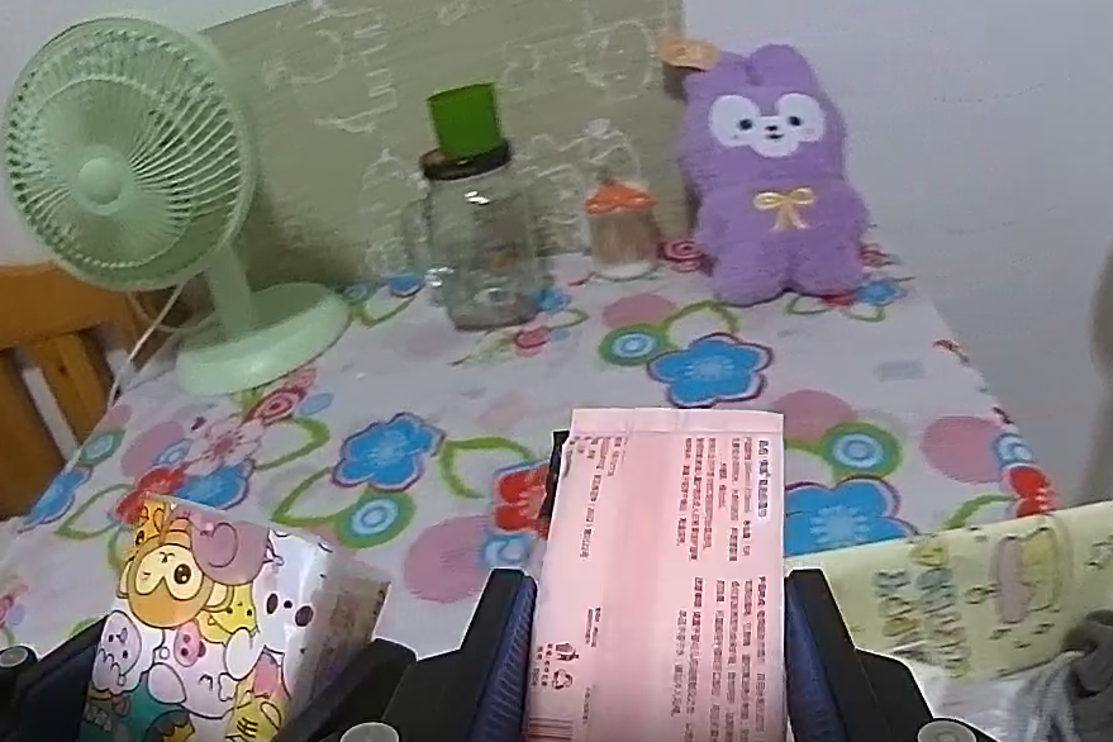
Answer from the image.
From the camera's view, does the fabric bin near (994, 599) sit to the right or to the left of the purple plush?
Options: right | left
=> right
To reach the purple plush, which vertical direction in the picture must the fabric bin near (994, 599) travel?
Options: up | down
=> up
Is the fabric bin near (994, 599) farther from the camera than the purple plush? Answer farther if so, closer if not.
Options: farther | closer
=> closer
